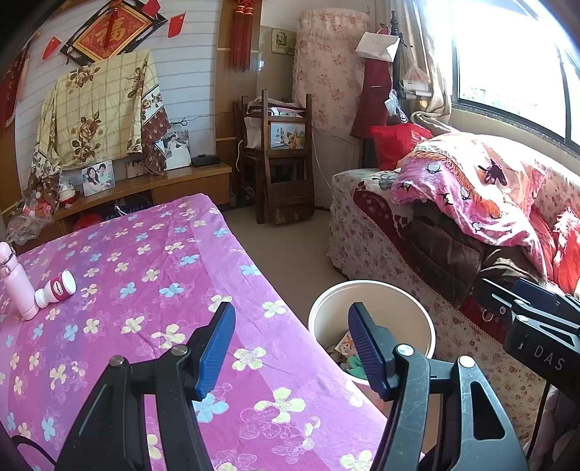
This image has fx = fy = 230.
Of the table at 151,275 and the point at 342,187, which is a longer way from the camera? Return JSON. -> {"value": "point at 342,187"}
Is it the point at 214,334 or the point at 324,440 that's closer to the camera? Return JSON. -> {"value": "point at 214,334"}
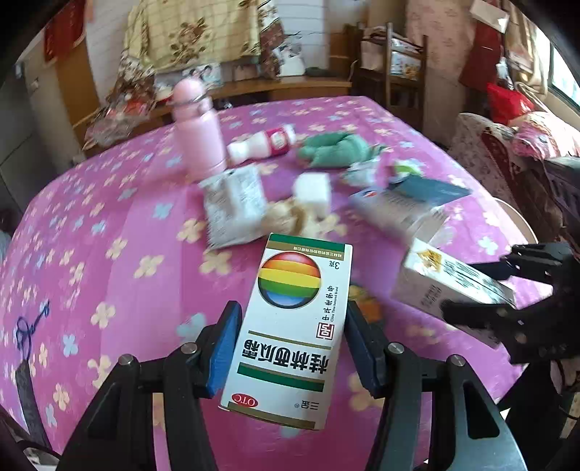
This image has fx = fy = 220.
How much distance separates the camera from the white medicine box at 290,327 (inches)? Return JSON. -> {"value_in": 3.9}
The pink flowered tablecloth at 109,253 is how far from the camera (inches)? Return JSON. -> {"value_in": 9.7}
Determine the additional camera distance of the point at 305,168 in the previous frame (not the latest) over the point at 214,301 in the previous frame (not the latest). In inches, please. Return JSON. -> {"value_in": 47.8}
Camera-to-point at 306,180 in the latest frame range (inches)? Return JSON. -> {"value_in": 10.5}
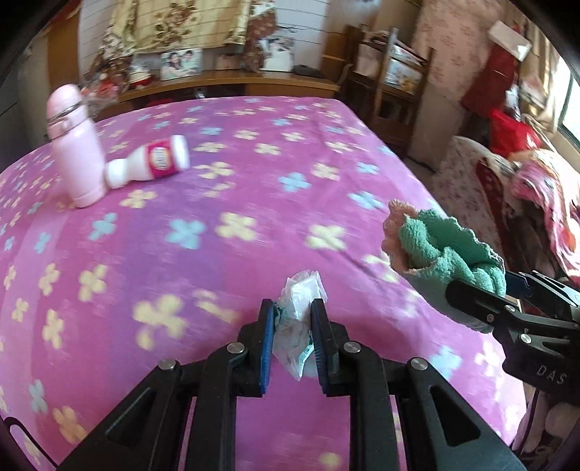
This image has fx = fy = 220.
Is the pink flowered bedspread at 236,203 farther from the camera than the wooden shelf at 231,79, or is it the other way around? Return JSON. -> {"value": "wooden shelf"}
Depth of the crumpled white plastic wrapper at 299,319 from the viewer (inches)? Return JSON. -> {"value_in": 4.3}
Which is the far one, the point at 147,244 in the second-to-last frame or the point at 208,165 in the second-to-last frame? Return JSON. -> {"value": "point at 208,165 in the second-to-last frame"}
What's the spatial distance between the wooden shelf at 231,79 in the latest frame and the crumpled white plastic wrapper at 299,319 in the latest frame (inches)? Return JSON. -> {"value_in": 51.4}
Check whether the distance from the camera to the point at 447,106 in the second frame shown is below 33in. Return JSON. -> {"value": false}
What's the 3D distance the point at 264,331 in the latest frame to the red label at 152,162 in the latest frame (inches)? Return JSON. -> {"value_in": 9.5}
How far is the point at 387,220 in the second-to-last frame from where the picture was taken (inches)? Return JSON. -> {"value_in": 8.8}
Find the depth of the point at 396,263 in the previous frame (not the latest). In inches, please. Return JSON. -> {"value_in": 8.7}
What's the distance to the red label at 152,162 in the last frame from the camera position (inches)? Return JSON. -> {"value_in": 8.4}
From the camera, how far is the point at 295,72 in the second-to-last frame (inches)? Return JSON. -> {"value_in": 48.2}
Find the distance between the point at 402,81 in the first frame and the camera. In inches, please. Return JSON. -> {"value_in": 42.2}
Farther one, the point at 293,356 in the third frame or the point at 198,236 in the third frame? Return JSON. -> {"value": "point at 198,236 in the third frame"}
